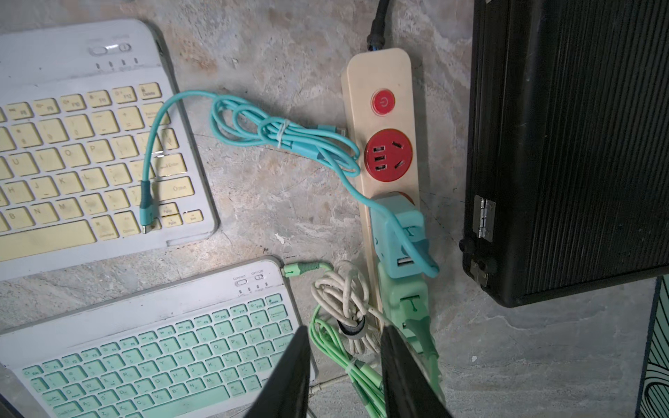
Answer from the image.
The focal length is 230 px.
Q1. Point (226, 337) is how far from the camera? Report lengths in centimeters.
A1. About 23.0 centimeters.

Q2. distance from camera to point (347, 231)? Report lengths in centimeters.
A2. Looks like 22.1 centimeters.

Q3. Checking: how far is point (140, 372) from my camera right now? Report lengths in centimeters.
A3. The camera is 22.5 centimeters from point (140, 372).

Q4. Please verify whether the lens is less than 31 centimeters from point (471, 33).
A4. Yes.

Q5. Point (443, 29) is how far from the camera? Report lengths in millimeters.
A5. About 186 millimeters from the camera.

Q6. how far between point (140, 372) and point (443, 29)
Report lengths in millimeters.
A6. I'd say 394 millimeters.

